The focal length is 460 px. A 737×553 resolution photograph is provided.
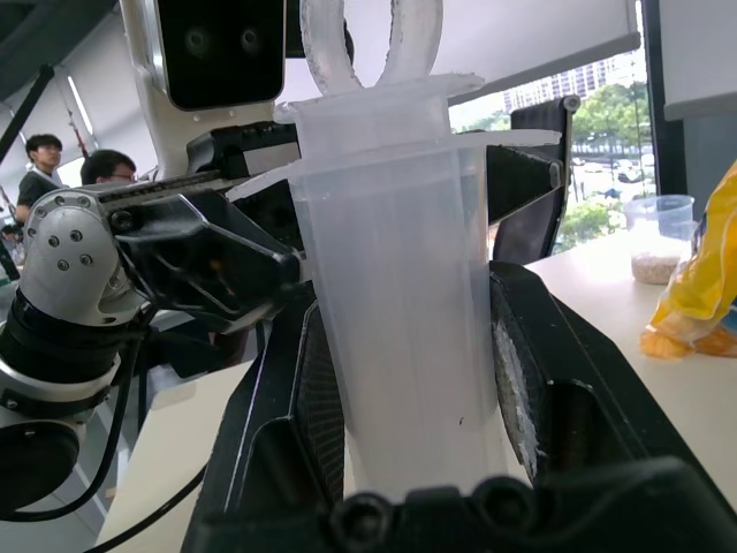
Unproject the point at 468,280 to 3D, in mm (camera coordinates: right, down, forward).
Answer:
(18, 1, 80)

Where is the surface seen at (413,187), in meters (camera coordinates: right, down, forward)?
(0.008, -0.014, 0.074)

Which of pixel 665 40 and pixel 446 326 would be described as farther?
pixel 665 40

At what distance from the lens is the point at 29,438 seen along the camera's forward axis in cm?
23.7

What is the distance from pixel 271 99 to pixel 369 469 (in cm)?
11.8

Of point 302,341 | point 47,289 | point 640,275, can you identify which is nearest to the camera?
point 302,341

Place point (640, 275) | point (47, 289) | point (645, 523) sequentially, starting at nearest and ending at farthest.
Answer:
1. point (645, 523)
2. point (47, 289)
3. point (640, 275)

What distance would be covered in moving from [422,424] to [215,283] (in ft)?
0.166

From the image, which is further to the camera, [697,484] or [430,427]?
[430,427]

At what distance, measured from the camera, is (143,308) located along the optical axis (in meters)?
0.240

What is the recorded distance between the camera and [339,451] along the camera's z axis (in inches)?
3.23

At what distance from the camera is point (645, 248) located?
0.597 metres

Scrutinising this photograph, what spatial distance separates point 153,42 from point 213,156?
3.5 cm

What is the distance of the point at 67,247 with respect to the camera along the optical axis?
188mm

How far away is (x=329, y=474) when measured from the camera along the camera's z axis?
70 mm

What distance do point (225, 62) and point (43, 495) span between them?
0.267 m

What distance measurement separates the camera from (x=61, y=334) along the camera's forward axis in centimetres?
21.7

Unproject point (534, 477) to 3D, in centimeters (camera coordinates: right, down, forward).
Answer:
(2.6, 3.0, 6.7)

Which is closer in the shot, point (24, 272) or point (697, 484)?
point (697, 484)

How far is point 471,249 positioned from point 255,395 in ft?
0.141

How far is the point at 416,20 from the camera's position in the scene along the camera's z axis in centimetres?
7.1

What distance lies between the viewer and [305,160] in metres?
0.074

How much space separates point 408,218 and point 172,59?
0.329 feet
